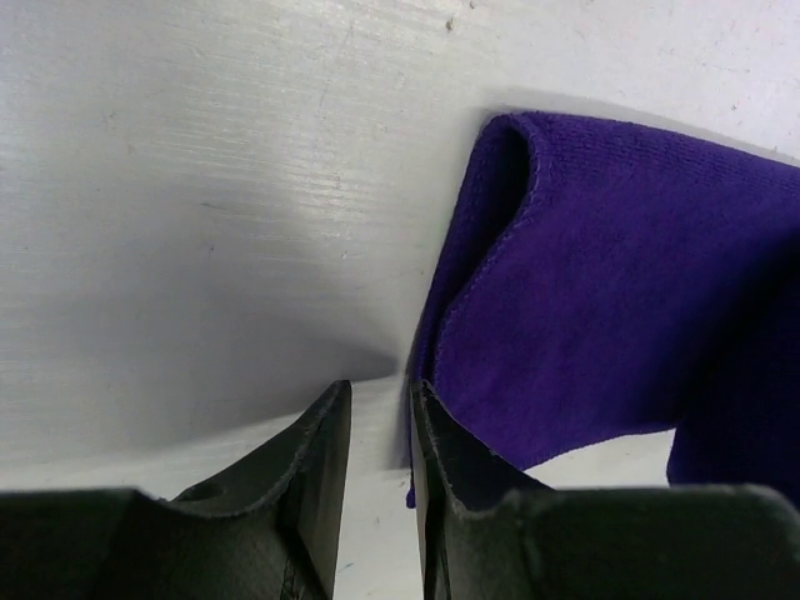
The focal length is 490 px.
Q: How far ahead of the fingertips is the dark purple towel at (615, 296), measured along the gripper's pointing direction?
A: Something like 4.0 centimeters.
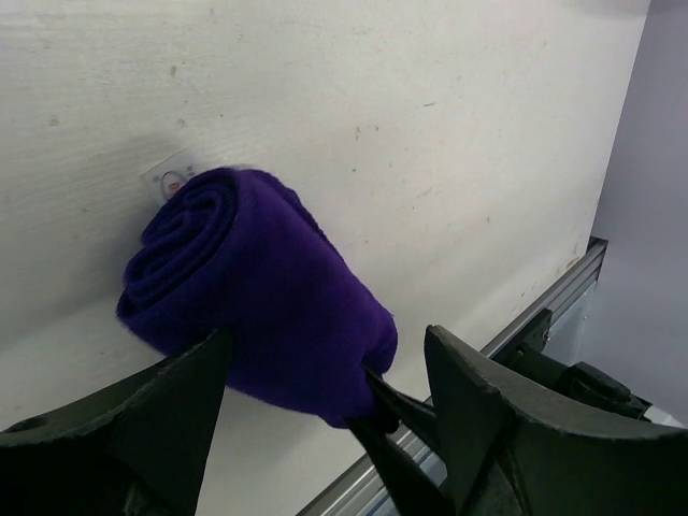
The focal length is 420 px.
Q: How far ahead of the fingertips is the dark purple towel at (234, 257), measured along the gripper's pointing direction?
A: Something like 1.2 centimeters.
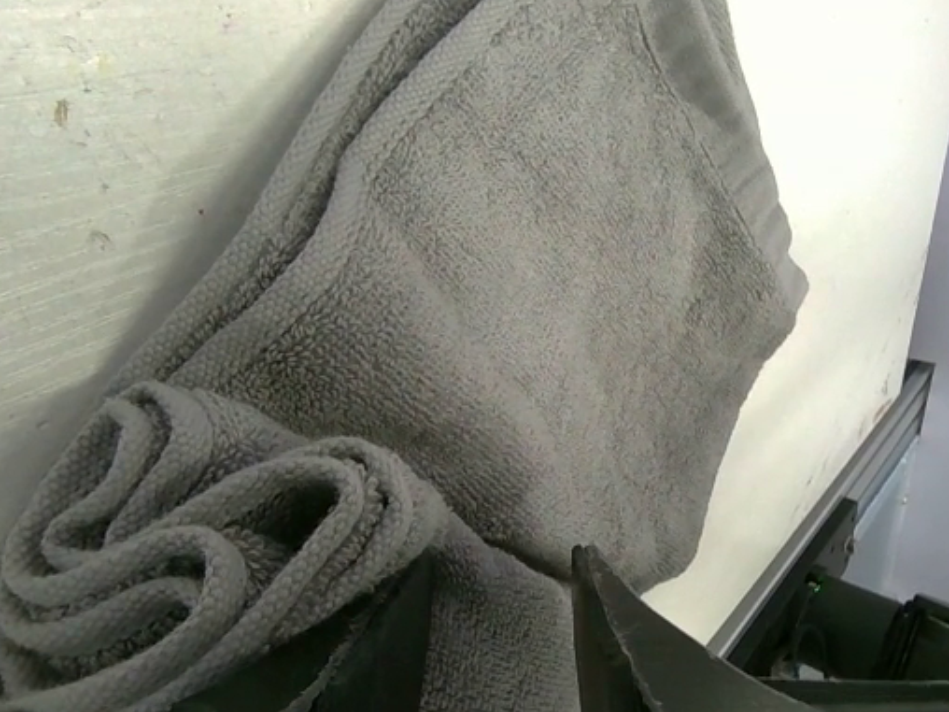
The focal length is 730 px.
Q: How far ahead of the fingertips is the grey terry towel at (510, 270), measured along the gripper's pointing direction?
A: Something like 5.8 centimeters.
